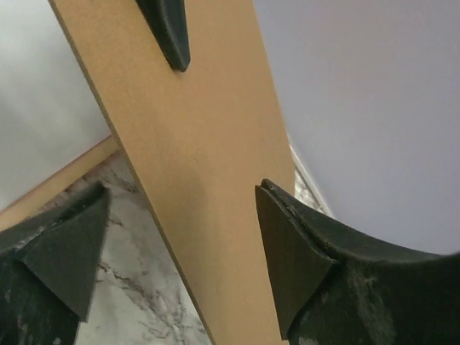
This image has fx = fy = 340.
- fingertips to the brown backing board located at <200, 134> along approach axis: 4.1 centimeters.
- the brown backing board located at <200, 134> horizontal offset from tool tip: Right: 0.9 centimeters.
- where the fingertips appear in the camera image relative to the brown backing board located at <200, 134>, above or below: Below.
